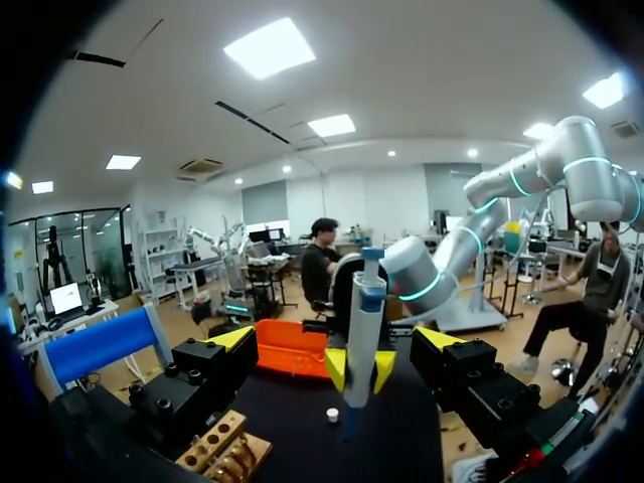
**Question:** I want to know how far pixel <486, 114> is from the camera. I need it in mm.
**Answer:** 1964 mm

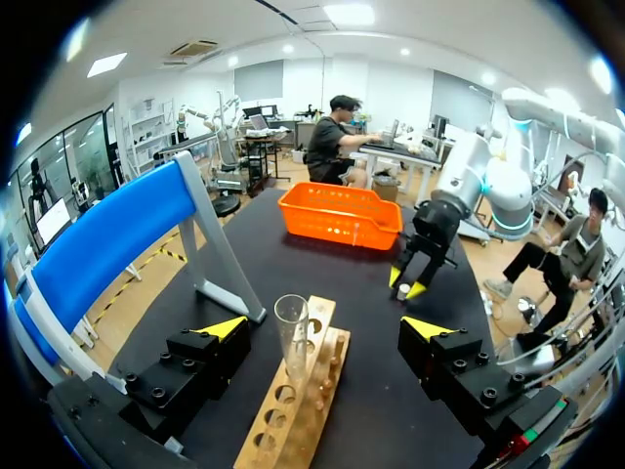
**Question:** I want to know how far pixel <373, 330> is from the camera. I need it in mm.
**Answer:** 321 mm

